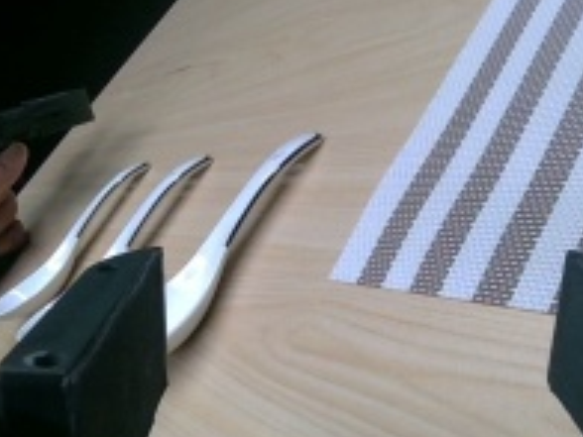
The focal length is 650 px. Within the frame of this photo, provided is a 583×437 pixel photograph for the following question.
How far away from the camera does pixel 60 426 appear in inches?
2.65

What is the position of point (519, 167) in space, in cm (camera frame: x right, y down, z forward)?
(6.8, -1.5, 19.3)

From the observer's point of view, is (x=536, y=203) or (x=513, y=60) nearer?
(x=536, y=203)

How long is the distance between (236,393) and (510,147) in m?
0.12

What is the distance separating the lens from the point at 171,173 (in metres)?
0.35

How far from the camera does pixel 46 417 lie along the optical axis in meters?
0.07

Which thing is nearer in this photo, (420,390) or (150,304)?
(150,304)

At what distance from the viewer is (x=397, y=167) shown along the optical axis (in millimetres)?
235

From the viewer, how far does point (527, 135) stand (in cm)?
20.0

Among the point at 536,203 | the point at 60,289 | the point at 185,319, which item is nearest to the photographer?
the point at 536,203

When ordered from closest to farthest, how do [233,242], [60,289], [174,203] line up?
[233,242] → [174,203] → [60,289]

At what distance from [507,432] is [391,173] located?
0.11 m

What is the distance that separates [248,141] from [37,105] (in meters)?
0.18

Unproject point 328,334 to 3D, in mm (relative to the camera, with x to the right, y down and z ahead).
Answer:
(12, 36, 200)

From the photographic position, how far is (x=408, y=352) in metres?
0.17

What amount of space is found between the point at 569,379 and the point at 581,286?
0.01 m

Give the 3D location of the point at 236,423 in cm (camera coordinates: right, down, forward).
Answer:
(-1.7, 6.5, 20.1)

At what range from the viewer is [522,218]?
17.9cm

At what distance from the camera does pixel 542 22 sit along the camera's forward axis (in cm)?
23.4

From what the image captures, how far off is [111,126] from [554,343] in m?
0.50

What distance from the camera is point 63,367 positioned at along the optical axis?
6.8 cm

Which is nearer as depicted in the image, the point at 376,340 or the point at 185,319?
the point at 376,340

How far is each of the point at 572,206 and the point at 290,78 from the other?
21.4 cm
